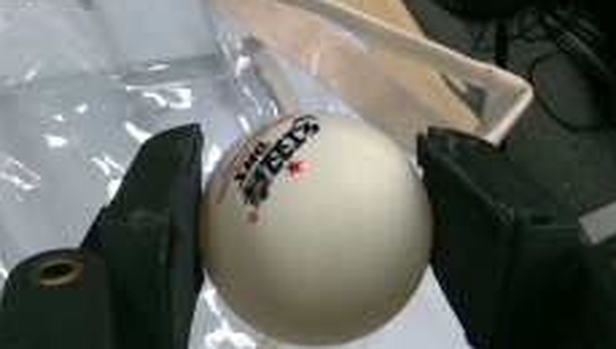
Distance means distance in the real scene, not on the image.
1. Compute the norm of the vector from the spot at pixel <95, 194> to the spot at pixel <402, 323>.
8.2 inches
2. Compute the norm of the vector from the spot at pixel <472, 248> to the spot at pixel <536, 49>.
69.5 inches
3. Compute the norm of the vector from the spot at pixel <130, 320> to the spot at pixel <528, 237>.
2.0 inches
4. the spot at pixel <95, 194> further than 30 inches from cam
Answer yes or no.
no
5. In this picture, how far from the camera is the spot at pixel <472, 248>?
3.3 inches
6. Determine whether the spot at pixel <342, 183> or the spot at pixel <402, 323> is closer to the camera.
the spot at pixel <342, 183>
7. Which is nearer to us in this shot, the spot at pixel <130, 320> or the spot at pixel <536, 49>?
the spot at pixel <130, 320>
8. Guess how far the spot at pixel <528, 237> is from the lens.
2.9 inches
